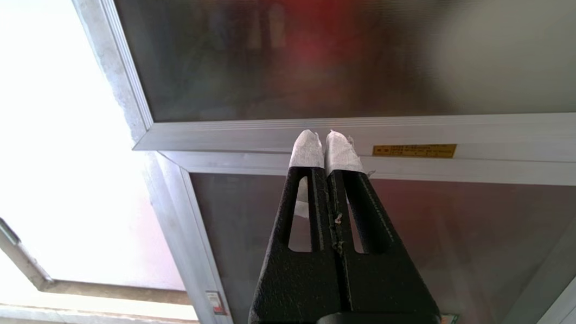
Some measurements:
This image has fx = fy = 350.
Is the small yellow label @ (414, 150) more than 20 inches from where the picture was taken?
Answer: No.
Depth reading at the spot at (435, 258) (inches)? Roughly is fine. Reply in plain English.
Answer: The range from the camera to the spot at (435, 258) is 19 inches.
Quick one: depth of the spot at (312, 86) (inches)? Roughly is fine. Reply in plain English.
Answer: The distance from the camera to the spot at (312, 86) is 14 inches.
